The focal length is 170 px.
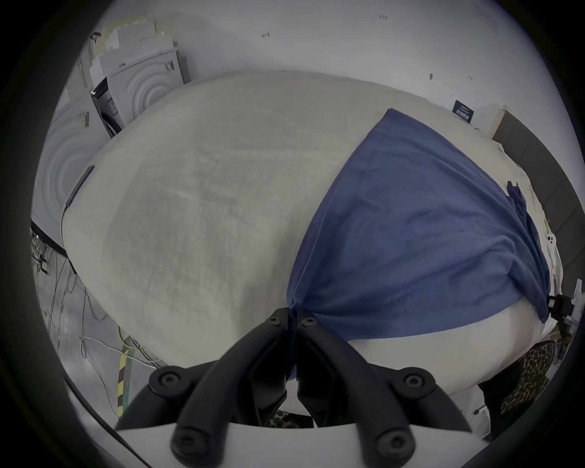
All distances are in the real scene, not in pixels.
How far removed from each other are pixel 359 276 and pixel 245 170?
0.527 feet

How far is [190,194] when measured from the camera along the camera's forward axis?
6.60 inches

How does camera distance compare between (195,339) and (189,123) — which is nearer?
(195,339)

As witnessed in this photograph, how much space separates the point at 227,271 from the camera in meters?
0.13

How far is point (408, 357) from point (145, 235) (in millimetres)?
274

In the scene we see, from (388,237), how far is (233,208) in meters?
0.14

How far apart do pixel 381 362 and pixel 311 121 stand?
0.33 metres

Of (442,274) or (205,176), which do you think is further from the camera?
(205,176)

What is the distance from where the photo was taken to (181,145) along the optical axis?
0.23 metres

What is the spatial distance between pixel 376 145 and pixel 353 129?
6.1cm

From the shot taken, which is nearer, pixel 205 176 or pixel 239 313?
pixel 239 313

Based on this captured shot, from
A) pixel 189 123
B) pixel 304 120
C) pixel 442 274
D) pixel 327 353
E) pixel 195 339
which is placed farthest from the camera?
pixel 189 123

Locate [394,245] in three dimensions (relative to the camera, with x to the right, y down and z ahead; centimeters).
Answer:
(8.9, 0.9, 13.4)

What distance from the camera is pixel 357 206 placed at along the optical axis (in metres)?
0.15

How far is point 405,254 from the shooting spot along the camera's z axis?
13.0cm

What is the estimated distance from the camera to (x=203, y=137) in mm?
233

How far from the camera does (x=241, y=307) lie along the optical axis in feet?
0.37

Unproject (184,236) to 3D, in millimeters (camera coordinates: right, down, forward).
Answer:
(-102, 2, 142)

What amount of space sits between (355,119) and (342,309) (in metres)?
0.31

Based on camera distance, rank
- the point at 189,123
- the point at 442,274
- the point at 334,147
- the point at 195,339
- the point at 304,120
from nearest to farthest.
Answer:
the point at 195,339 < the point at 442,274 < the point at 334,147 < the point at 304,120 < the point at 189,123

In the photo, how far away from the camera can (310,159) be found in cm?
19.3

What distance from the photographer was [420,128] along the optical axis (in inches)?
9.91

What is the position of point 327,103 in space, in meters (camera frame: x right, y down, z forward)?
(0.074, -0.285, 0.299)
